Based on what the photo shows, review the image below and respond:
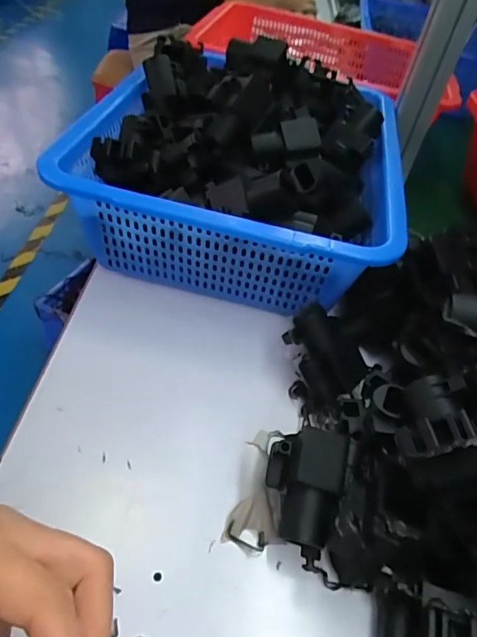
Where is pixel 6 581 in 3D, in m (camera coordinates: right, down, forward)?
(-0.077, 0.088, 0.163)

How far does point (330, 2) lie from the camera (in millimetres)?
1971

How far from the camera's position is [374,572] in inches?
11.88

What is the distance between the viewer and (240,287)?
1.468 ft

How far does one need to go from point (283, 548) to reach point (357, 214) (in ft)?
0.936

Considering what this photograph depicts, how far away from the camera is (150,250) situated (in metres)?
0.432

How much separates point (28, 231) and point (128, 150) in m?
1.551

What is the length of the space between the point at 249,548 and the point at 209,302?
229 mm

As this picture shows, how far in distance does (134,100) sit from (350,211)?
10.75 inches

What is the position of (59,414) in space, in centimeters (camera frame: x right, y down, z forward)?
(-13.5, 7.2, 36.9)

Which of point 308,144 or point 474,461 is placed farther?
point 308,144

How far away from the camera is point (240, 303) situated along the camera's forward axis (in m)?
0.470

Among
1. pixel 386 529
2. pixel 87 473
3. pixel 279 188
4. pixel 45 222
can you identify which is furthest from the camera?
pixel 45 222

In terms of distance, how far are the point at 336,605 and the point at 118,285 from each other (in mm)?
326

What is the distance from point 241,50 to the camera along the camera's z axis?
1.866ft

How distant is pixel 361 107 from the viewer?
51.6cm

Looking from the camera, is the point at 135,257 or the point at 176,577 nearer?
the point at 176,577

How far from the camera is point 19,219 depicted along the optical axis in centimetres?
183.9

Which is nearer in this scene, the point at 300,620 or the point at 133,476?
the point at 300,620

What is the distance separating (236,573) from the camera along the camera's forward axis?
0.306m

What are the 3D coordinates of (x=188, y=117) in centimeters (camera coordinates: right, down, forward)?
(-5.3, -21.3, 51.6)

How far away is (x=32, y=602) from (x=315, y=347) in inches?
10.42

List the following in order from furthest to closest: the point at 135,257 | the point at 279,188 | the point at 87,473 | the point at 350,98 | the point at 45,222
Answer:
the point at 45,222
the point at 350,98
the point at 135,257
the point at 279,188
the point at 87,473
